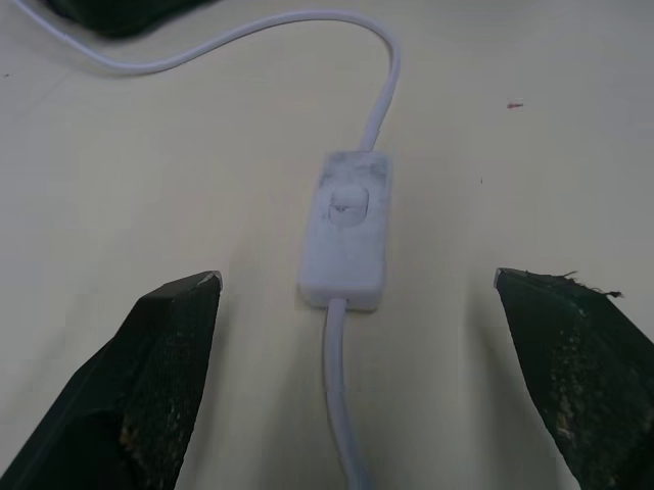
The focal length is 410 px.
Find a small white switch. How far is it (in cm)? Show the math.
Location: (348, 203)
Opposite edges: (331, 203), (366, 208)
Apparent span = sqrt((366 - 331)^2 + (208 - 203)^2) = 35 px
Actual span: about 1.1 cm
Distance = focal length * actual span / apparent span = 410 * 1.1 / 35 = 12.9 cm
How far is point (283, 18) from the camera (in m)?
0.224
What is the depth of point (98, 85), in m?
0.212
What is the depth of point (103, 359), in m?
0.064
